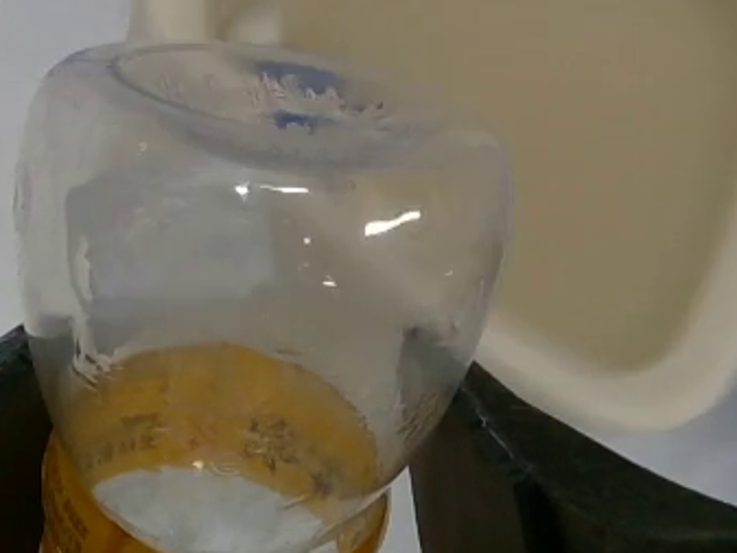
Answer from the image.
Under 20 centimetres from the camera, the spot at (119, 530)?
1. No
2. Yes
2
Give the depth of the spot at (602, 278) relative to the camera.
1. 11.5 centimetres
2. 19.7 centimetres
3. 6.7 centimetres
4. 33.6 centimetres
4
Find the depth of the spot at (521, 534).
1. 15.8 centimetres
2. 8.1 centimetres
2
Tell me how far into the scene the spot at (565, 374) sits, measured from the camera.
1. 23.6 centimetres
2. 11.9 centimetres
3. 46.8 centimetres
1
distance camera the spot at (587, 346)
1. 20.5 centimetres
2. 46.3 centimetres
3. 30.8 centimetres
3
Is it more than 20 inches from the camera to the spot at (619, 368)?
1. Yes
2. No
2
